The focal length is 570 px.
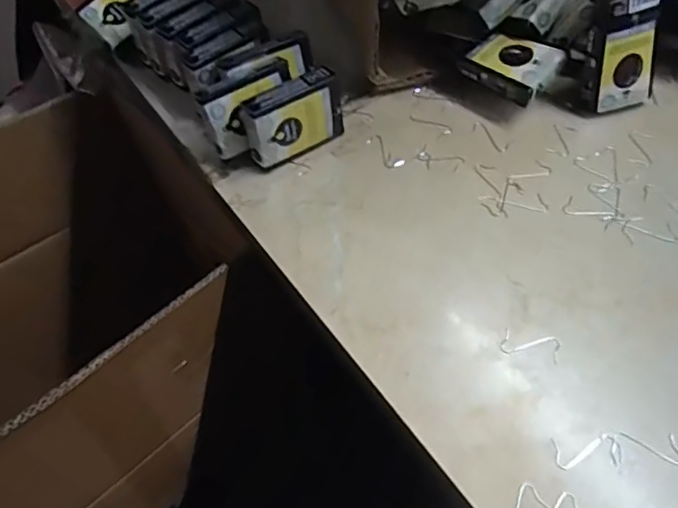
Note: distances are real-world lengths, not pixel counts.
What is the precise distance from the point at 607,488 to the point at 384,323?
0.152m

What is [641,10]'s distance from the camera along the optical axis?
0.412 meters

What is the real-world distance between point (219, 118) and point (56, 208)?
356 millimetres

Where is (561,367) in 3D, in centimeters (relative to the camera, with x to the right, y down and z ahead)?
(13.3, 6.8, 33.9)

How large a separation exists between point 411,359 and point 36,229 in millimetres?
521

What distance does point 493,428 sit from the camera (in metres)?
0.319

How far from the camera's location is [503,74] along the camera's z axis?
43.7 cm

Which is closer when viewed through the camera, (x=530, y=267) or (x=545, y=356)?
(x=545, y=356)

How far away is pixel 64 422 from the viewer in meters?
0.391

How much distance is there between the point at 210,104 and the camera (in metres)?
0.404

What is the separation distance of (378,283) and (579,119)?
0.738ft

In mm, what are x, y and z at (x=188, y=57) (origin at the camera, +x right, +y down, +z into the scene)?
(-114, -149, 430)

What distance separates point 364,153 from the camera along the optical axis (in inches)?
17.39

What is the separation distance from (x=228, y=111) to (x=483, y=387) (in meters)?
0.258

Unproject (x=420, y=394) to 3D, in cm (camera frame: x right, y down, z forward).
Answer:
(4.8, 8.3, 33.4)

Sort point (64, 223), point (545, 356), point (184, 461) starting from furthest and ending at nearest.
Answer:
1. point (64, 223)
2. point (184, 461)
3. point (545, 356)

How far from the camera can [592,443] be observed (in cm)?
31.2

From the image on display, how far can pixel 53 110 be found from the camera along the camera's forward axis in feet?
1.889

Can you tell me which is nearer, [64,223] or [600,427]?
[600,427]

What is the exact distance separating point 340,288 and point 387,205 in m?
0.077

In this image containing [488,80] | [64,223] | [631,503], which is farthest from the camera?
[64,223]

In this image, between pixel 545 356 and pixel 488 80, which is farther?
pixel 488 80

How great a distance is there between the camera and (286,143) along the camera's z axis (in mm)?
422
